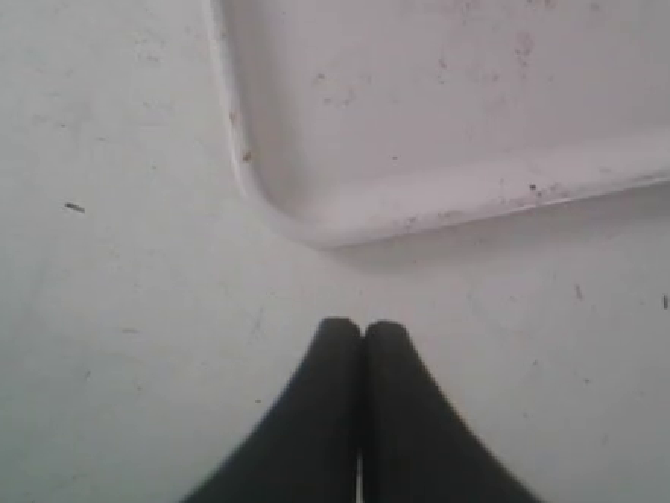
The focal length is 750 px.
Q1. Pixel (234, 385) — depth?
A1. about 10.2 in

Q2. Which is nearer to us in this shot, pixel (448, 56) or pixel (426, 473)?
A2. pixel (426, 473)

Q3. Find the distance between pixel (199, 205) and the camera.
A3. about 9.9 in

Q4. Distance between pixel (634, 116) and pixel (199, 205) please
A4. about 6.2 in

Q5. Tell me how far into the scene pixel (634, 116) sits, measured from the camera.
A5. about 10.5 in

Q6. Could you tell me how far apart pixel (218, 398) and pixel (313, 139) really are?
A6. about 3.7 in

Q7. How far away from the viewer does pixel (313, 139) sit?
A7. about 10.0 in

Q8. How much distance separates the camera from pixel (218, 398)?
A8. about 10.2 in

